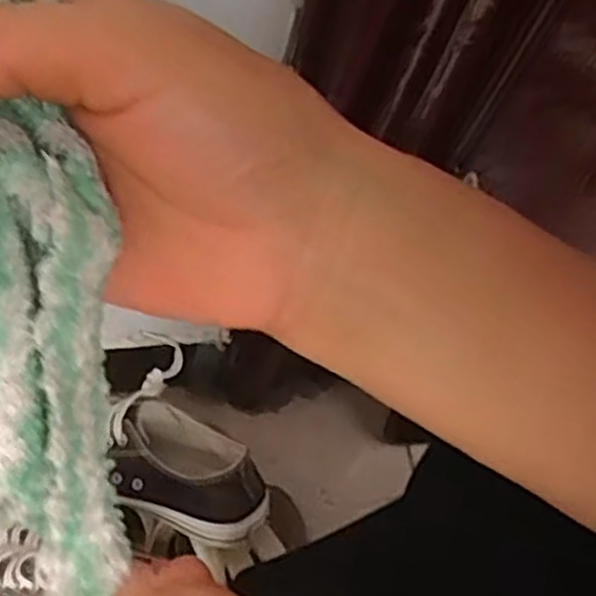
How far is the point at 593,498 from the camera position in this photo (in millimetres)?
231

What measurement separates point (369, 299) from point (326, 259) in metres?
0.016

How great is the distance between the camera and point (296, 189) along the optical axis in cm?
15.7

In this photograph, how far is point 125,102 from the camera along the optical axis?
14.0 cm

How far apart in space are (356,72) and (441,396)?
300 millimetres

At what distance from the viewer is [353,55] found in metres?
0.442

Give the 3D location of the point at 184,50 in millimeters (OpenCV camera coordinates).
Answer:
(-24, -52, 152)

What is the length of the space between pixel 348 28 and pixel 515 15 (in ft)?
0.310

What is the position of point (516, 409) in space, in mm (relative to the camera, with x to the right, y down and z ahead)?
(55, 28, 209)

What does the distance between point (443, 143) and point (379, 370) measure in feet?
0.977

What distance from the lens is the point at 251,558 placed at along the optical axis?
2.035 ft

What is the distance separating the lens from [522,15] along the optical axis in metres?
0.365

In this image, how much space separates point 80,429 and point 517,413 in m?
0.116

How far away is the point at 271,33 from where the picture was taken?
368 millimetres

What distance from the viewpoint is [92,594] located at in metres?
0.148

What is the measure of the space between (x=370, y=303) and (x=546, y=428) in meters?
0.068

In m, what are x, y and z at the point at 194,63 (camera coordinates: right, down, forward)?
(-0.022, -0.049, 0.152)

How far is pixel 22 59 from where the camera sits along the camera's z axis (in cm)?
13.4
